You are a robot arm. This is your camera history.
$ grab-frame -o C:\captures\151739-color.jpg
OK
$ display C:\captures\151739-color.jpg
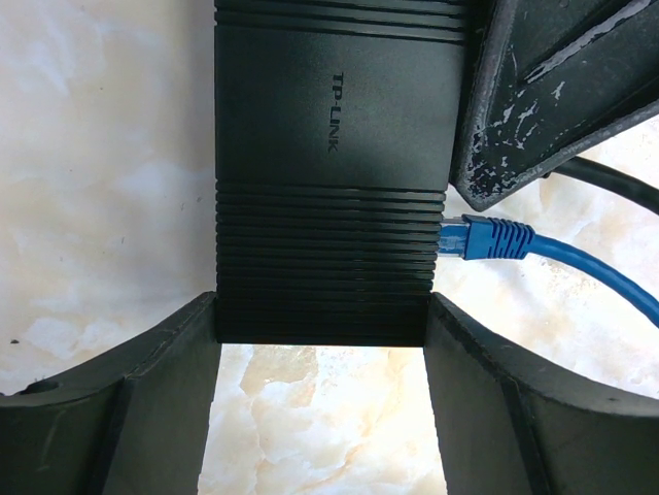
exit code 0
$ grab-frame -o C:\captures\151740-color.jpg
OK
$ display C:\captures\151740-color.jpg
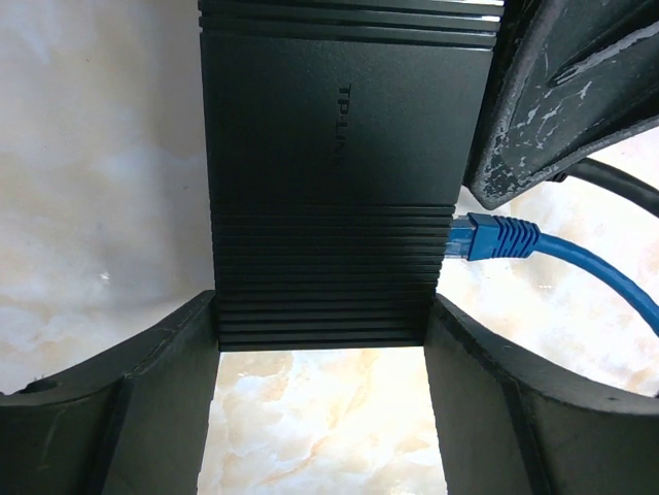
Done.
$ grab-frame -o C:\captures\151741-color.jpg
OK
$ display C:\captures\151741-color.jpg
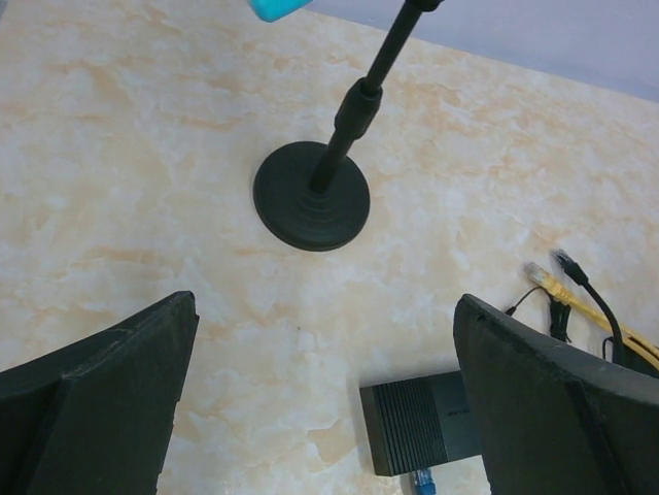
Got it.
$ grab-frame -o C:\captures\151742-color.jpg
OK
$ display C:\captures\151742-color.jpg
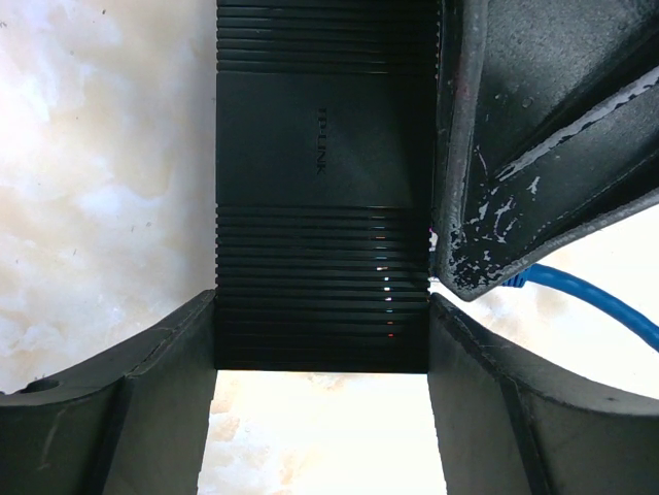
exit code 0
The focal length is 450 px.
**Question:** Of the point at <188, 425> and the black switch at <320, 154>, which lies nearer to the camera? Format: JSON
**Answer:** {"result": "point at <188, 425>"}

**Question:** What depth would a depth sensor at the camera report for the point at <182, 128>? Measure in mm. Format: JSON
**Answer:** {"result_mm": 158}

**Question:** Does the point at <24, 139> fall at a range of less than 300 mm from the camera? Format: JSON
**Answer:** {"result": true}

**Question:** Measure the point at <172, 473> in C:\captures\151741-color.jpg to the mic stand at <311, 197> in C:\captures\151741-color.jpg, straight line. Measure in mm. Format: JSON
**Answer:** {"result_mm": 241}

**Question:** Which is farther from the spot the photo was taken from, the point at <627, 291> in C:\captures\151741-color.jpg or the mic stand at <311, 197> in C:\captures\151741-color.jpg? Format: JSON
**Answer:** {"result": "point at <627, 291> in C:\\captures\\151741-color.jpg"}

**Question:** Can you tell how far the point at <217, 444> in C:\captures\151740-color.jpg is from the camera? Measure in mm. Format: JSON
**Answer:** {"result_mm": 178}

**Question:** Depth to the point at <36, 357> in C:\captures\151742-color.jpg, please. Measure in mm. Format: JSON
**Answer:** {"result_mm": 165}

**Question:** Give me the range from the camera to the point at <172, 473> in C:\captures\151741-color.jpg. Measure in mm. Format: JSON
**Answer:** {"result_mm": 306}

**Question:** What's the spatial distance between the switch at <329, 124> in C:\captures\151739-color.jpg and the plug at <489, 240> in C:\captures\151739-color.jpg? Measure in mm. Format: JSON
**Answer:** {"result_mm": 63}

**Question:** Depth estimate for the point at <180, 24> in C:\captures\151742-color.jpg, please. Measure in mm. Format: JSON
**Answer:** {"result_mm": 152}

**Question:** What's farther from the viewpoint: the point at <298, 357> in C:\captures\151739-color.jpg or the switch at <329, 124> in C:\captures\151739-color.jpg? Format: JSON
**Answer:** {"result": "point at <298, 357> in C:\\captures\\151739-color.jpg"}

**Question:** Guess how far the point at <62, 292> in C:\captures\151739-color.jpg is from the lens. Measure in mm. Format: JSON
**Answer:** {"result_mm": 147}

